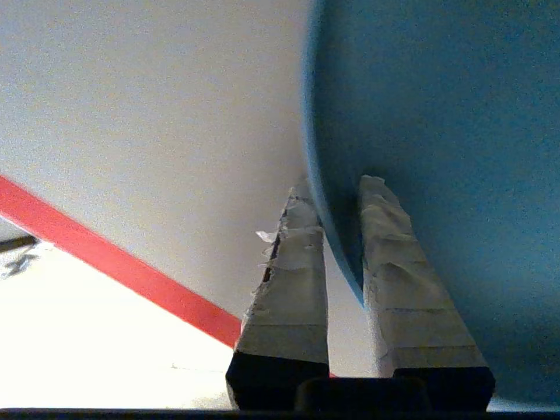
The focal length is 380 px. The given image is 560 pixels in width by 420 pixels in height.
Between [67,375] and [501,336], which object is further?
[67,375]

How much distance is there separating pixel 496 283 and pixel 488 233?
27mm

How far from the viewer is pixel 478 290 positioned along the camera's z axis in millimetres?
187

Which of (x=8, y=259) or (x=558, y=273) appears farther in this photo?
(x=8, y=259)

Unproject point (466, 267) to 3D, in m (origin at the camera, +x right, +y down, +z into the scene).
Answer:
(0.095, 0.029, 0.186)

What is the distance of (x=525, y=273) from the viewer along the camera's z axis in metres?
0.187

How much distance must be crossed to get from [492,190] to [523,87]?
4.9cm

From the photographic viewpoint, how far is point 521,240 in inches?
7.31

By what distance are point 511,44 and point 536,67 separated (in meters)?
0.017

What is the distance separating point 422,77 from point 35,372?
0.653 m

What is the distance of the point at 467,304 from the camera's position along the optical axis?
0.608ft

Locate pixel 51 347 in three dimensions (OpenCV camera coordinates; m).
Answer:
(-0.339, 0.205, 0.582)

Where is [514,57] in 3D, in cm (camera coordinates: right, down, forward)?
(10.4, -6.8, 16.1)

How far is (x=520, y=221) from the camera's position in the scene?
0.184 m

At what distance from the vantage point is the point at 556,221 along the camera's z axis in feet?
0.601

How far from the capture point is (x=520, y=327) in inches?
7.22

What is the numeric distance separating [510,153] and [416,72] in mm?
62

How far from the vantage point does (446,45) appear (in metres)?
0.157

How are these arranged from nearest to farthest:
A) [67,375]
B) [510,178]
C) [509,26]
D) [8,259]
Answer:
[509,26] < [510,178] < [8,259] < [67,375]

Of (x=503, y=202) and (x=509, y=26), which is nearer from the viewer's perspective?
(x=509, y=26)

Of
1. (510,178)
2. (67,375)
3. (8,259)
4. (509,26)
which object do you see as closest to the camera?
(509,26)

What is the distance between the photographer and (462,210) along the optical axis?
0.596 feet
